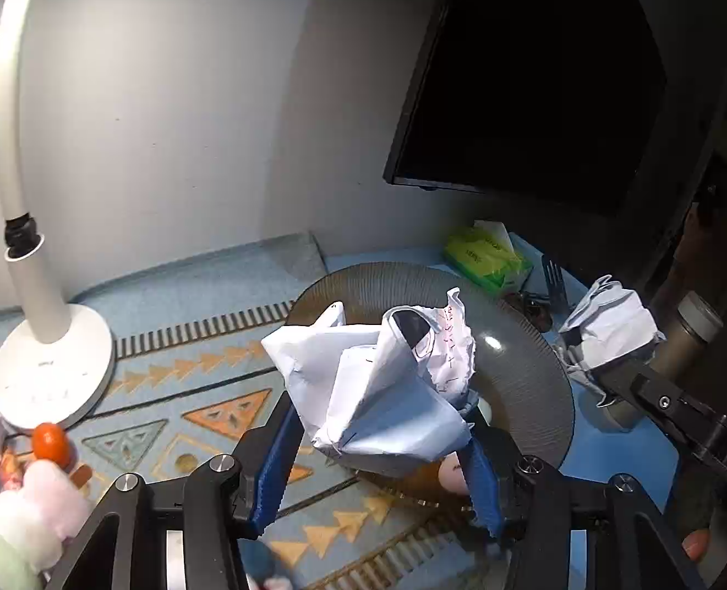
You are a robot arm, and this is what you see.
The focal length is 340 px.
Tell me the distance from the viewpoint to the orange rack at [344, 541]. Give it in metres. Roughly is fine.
There isn't an orange rack in this view.
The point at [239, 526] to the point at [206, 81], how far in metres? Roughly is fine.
~0.35m
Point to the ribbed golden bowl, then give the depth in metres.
[531, 379], 0.31m
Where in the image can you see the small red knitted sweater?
I don't see the small red knitted sweater anywhere in the frame.
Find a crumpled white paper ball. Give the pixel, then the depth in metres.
[377, 379], 0.08m
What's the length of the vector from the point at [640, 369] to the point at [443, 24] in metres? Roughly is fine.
~0.31m
